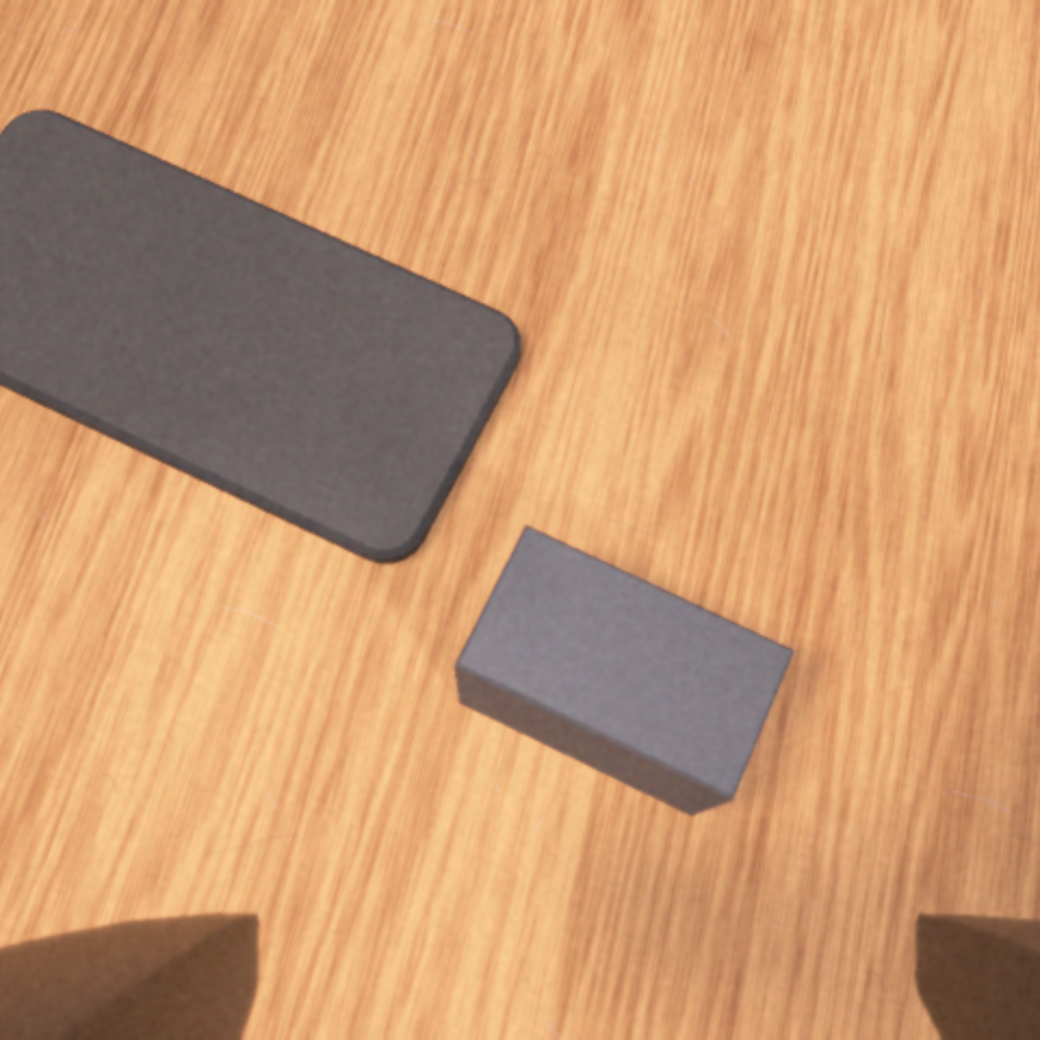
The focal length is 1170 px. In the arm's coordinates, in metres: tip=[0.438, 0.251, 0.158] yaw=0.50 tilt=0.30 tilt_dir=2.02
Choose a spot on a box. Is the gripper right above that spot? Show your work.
Box: at (620, 674)
Spot straight below the gripper: (541, 924)
Gap right in the picture ≈ 0.014 m
Gap up in the picture ≈ 0.048 m
Picture right, in the arm's axes = (cos(yaw), sin(yaw)) = (cos(0.50), sin(0.50)) = (0.878, 0.479)
Picture up, in the arm's axes = (-sin(yaw), cos(yaw)) = (-0.479, 0.878)
Move = gap right × picture right + gap up × picture up = 0.014 × (0.878, 0.479) + 0.048 × (-0.479, 0.878) = (-0.011, 0.049) m
Goal = tip + move = (0.438, 0.251) + (-0.011, 0.049) = (0.427, 0.300) m
Length of the move = √((-0.011)² + 0.049²) = 0.050 m
Lined up (within 0.02 m)? 0.050 ≥ 0.02, so no
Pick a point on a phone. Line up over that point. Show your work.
Phone: at (209, 332)
Spot straight below the gripper: (541, 924)
Gap right in the picture ≈ -0.086 m
Gap up in the picture ≈ 0.144 m
Picture right, in the arm's axes = (cos(yaw), sin(yaw)) = (cos(0.50), sin(0.50)) = (0.878, 0.479)
Picture up, in the arm's axes = (-sin(yaw), cos(yaw)) = (-0.479, 0.878)
Move = gap right × picture right + gap up × picture up = -0.086 × (0.878, 0.479) + 0.144 × (-0.479, 0.878) = (-0.144, 0.085) m
Goal = tip + move = (0.438, 0.251) + (-0.144, 0.085) = (0.294, 0.336) m
Length of the move = √((-0.144)² + 0.085²) = 0.167 m
Lined up before moving (within 0.02 m)? 0.167 ≥ 0.02, so no
